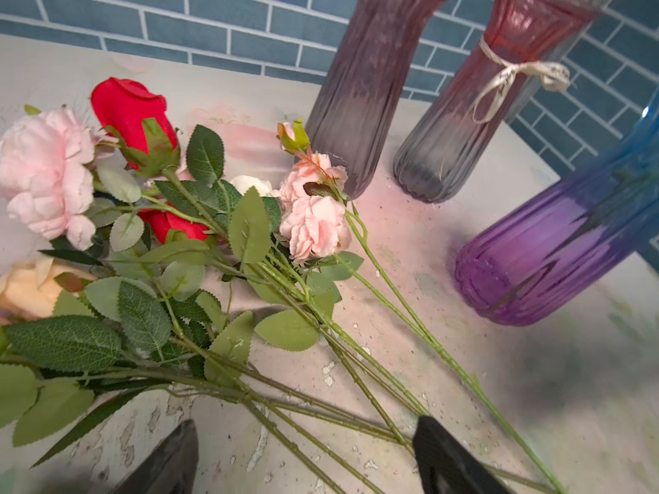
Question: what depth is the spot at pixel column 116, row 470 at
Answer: Around 149 mm

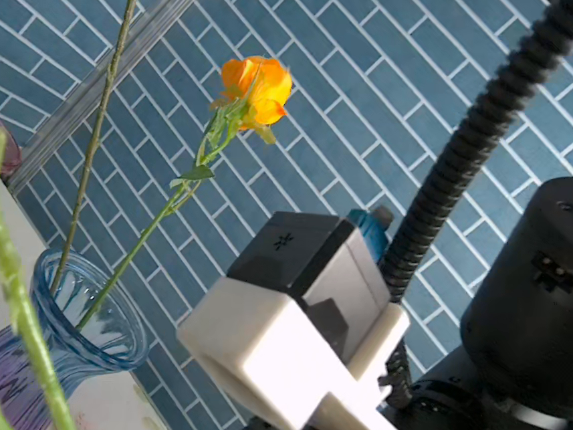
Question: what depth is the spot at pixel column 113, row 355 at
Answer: Around 286 mm

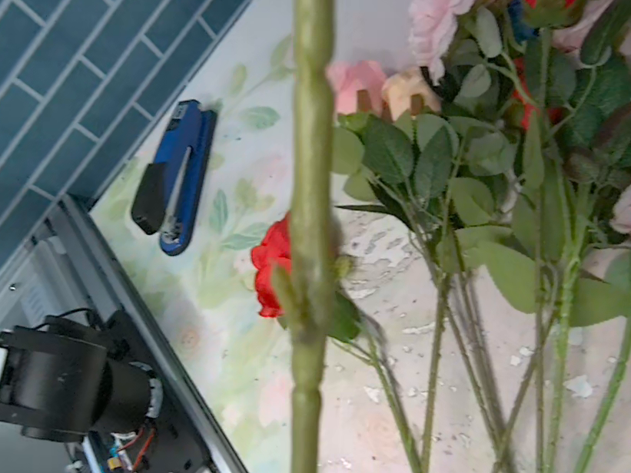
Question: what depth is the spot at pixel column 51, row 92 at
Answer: Around 605 mm

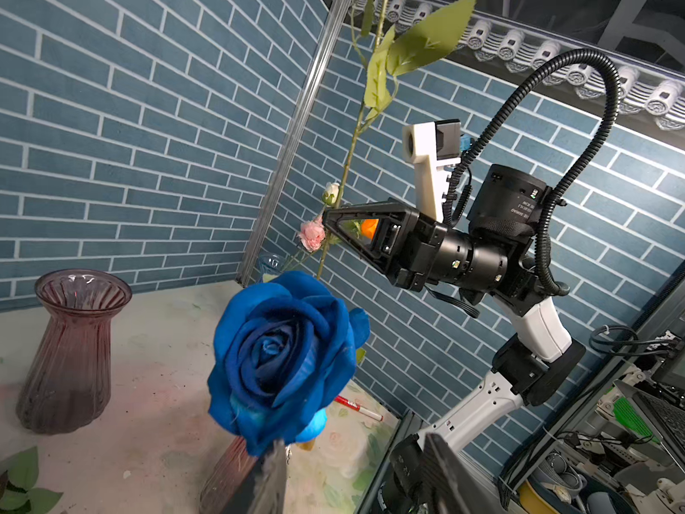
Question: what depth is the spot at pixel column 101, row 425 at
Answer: Around 463 mm

